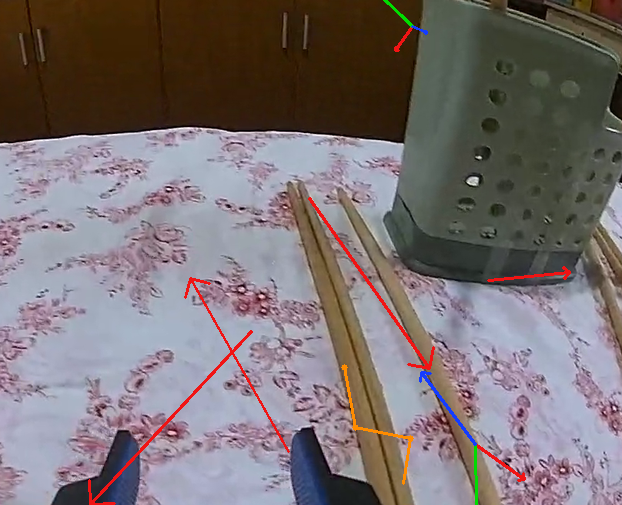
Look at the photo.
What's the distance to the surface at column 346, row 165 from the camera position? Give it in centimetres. 35.1 centimeters
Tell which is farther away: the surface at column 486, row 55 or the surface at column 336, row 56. the surface at column 336, row 56
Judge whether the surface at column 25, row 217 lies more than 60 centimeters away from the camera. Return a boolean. false
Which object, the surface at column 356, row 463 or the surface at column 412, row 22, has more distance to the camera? the surface at column 412, row 22
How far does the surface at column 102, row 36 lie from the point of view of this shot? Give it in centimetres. 118.6 centimeters
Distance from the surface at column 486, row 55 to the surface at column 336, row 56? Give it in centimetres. 125.7 centimeters
